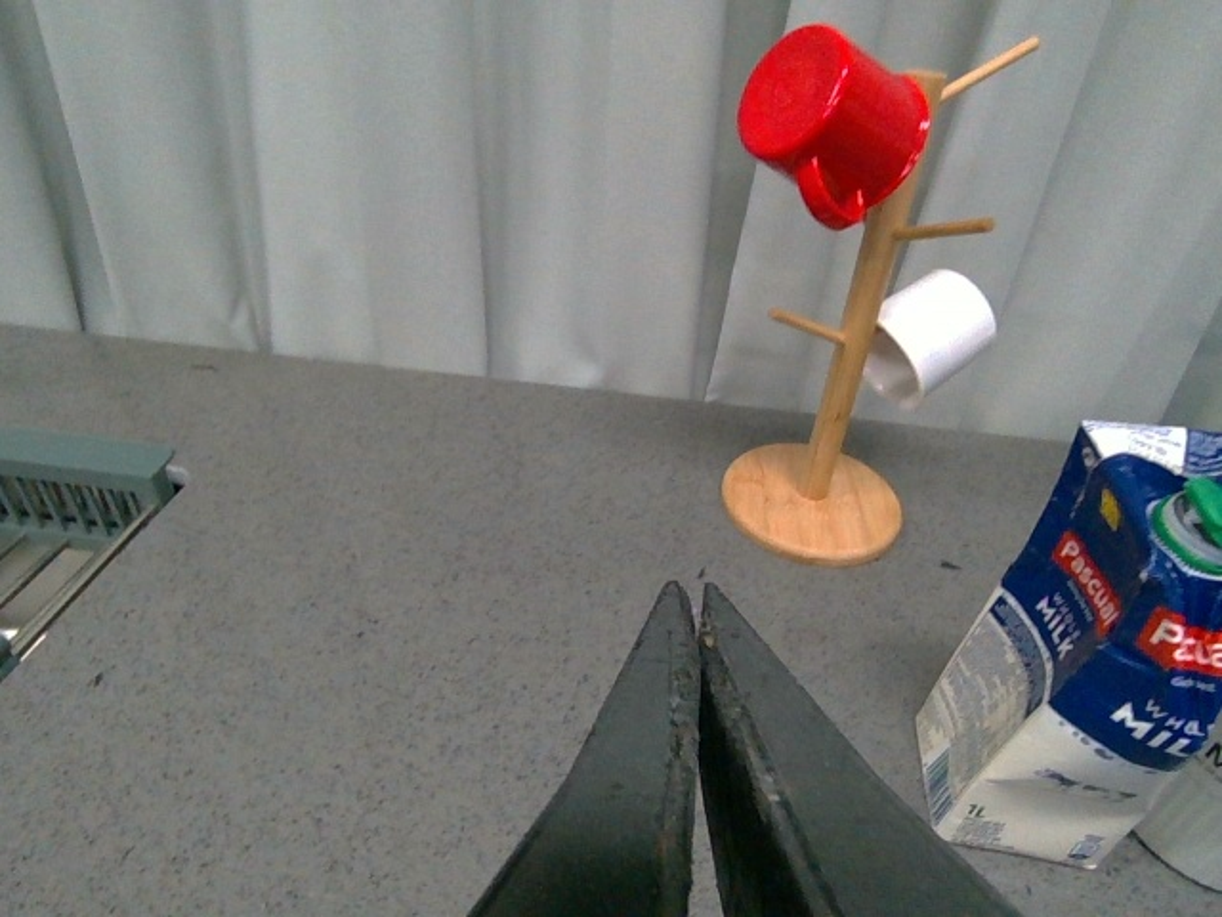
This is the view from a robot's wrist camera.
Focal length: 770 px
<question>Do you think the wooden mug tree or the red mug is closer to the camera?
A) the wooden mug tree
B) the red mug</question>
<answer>B</answer>
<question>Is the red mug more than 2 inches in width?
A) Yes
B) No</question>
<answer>A</answer>
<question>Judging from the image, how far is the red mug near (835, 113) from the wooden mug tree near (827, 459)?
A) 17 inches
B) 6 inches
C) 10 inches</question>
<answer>C</answer>
